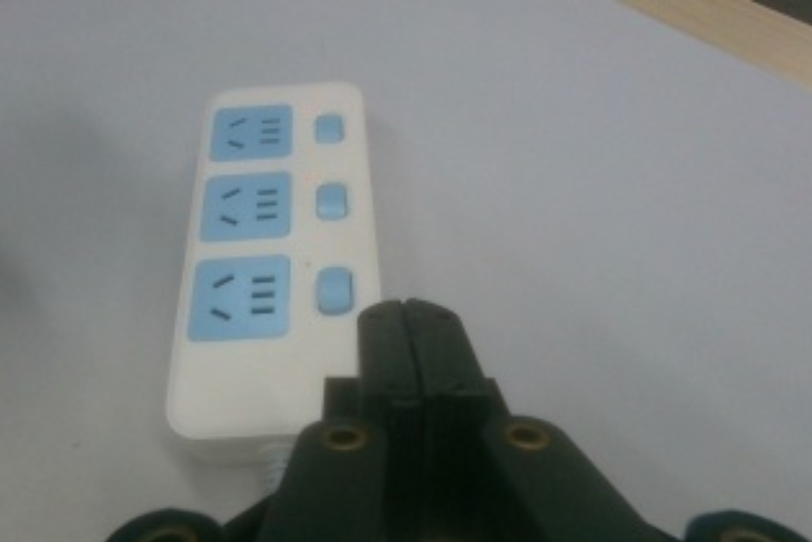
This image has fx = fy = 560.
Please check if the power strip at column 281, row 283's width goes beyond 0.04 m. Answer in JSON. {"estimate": true}
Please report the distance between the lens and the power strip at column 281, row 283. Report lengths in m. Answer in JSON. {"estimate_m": 0.196}
